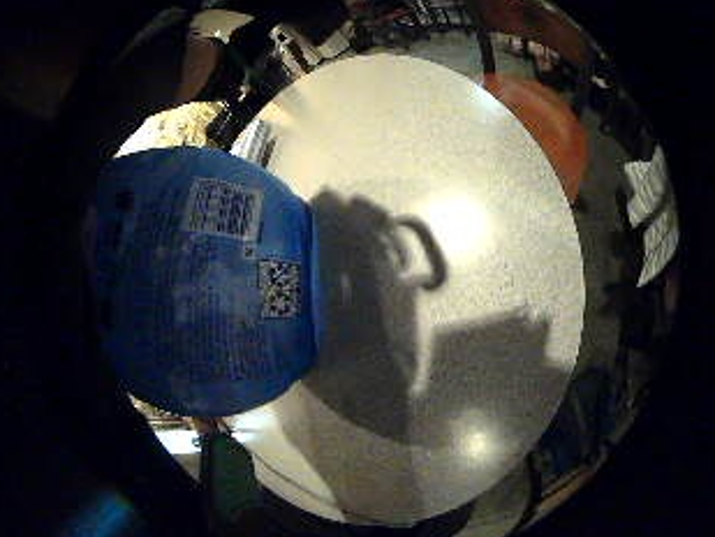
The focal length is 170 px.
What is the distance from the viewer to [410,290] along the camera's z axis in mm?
67

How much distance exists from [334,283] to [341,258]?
0.014 meters

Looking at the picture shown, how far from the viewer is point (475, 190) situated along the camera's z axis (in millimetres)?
53

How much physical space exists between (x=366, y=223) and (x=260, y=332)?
6.9cm

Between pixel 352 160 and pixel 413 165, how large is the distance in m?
0.038

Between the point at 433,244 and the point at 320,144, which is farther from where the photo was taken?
the point at 320,144

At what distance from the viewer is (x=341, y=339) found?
0.085 metres

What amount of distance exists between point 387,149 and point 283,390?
133 millimetres

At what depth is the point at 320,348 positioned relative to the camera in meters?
0.093

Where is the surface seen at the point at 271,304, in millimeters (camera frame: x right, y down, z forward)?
(-39, 17, 75)

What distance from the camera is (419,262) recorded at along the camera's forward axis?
0.065 metres

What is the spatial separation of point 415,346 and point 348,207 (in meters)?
0.073

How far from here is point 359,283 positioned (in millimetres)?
81

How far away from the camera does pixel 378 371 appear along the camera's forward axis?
72mm

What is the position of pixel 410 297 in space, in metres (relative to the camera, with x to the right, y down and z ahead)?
(0.021, 0.012, 0.067)

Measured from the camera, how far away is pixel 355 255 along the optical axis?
3.31 inches

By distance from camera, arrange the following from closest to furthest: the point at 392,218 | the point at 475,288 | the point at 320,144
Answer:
the point at 475,288 → the point at 392,218 → the point at 320,144

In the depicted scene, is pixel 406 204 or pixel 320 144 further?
pixel 320 144

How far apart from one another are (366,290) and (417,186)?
0.167ft

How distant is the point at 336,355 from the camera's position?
0.283 feet

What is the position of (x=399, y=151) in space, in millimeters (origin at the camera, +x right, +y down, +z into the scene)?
(20, -56, 72)

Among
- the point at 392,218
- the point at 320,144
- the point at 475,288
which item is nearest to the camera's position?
the point at 475,288

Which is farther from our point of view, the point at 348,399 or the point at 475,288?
the point at 348,399
